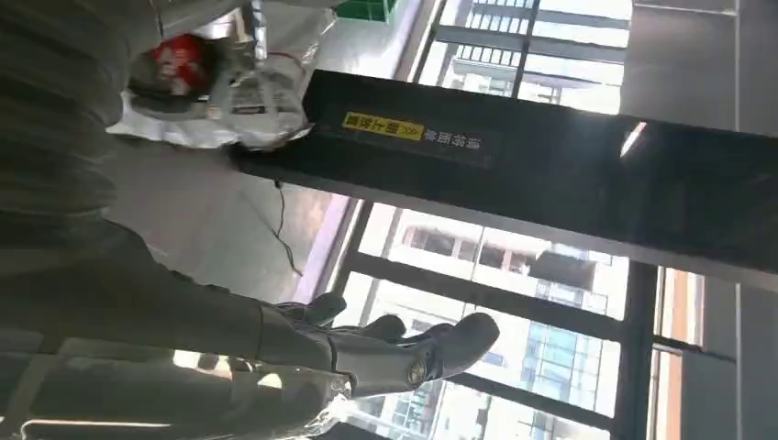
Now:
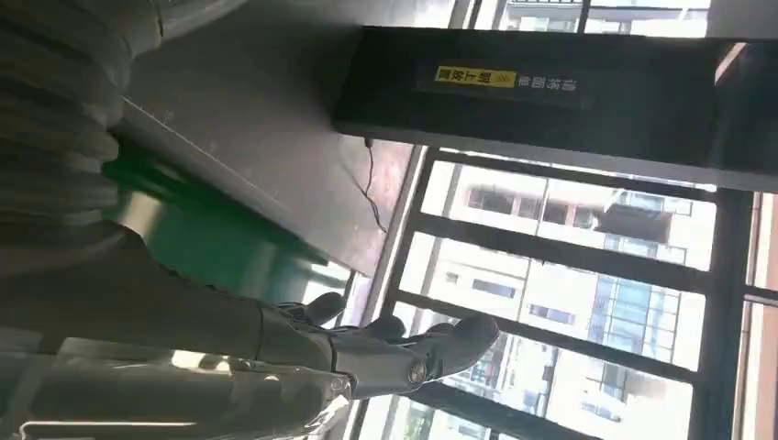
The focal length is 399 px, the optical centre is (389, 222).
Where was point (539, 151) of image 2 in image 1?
[449, 209]
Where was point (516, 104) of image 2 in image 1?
[422, 158]
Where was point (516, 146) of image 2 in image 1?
[423, 202]
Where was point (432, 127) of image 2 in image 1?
[337, 175]
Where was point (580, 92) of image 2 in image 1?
[483, 151]
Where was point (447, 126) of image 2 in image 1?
[350, 175]
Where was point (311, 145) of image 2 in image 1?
[204, 184]
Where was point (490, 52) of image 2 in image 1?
[401, 104]
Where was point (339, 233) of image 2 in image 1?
[245, 277]
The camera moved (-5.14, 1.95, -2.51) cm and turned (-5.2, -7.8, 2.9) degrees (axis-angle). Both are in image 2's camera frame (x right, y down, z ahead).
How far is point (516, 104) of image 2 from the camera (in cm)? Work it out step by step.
In image 1: (422, 158)
Lens distortion: small
With the camera's turn undone = (422, 158) rotated by (5.2, 7.8, -2.9) degrees = (474, 115)
Disparity in x = 474 - 516 = -42 px
Pixels from centre = 474 - 389 = 85 px
Depth = (focal length * move right - pixels from centre * move ahead) / disparity = (399 * (-5.14) - 85 * (-2.51)) / (-42) = (-2050.86 - (-213.35)) / (-42) = -1837.51 / (-42) = 43.8 cm
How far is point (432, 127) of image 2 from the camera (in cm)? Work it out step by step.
In image 1: (337, 175)
Lens distortion: small
With the camera's turn undone = (337, 175) rotated by (5.2, 7.8, -2.9) degrees = (388, 140)
Disparity in x = 388 - 432 = -44 px
Pixels from centre = 388 - 389 = -1 px
Depth = (focal length * move right - pixels from centre * move ahead) / disparity = (399 * (-5.14) - (-1) * (-2.51)) / (-44) = (-2050.86 - 2.51) / (-44) = -2053.37 / (-44) = 46.7 cm
